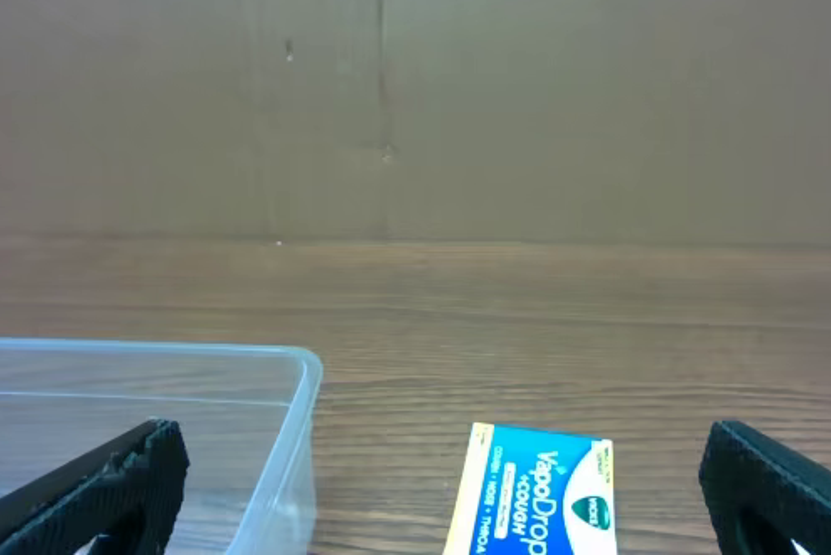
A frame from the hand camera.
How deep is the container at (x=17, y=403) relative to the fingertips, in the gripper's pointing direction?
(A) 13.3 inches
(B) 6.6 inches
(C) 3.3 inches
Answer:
B
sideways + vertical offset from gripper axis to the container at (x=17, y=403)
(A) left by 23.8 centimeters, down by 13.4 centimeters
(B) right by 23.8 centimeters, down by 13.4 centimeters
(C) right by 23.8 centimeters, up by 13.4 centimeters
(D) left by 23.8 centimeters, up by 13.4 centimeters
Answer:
A
